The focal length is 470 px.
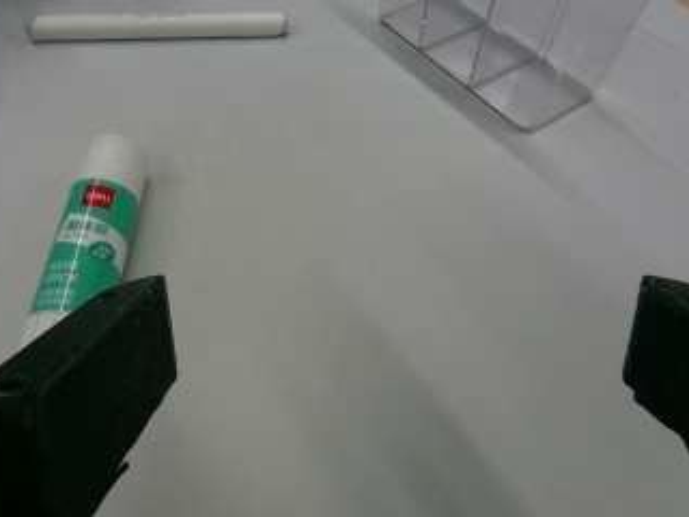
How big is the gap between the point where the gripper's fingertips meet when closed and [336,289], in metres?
0.07

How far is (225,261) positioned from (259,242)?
0.02 meters

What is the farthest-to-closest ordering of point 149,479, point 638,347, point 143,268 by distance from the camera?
1. point 143,268
2. point 149,479
3. point 638,347

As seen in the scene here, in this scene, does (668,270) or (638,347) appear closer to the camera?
(638,347)

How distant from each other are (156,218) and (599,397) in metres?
0.19

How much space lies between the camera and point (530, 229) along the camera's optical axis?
204 millimetres

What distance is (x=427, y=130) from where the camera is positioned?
237mm

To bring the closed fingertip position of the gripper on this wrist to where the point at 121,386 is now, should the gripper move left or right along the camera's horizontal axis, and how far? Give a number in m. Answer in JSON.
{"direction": "left", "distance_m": 0.046}

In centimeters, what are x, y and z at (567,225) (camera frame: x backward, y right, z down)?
(-20.6, 9.9, -1.5)

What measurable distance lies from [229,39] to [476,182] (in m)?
0.17

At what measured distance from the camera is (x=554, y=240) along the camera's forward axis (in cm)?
20.1

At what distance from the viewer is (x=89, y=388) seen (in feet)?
0.22

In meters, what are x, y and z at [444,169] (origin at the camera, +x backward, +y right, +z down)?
(-0.223, 0.048, -0.043)

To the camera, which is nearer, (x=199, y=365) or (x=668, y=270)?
(x=199, y=365)

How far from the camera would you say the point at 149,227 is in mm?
200

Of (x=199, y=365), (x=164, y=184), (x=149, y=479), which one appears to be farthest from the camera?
(x=164, y=184)

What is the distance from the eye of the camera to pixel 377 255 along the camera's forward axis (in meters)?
0.20

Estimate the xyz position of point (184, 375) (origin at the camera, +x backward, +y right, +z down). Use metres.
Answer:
(-0.166, -0.056, 0.041)

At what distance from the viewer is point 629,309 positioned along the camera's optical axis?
0.18 metres

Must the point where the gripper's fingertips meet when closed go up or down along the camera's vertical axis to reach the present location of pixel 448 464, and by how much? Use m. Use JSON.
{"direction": "down", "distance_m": 0.061}

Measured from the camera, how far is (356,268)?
0.628ft

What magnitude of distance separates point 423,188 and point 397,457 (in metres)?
0.12

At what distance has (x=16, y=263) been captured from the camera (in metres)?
0.19

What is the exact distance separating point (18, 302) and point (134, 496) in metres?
0.09

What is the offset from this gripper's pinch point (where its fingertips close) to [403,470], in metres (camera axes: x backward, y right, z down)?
(-0.038, 0.008, 0.062)
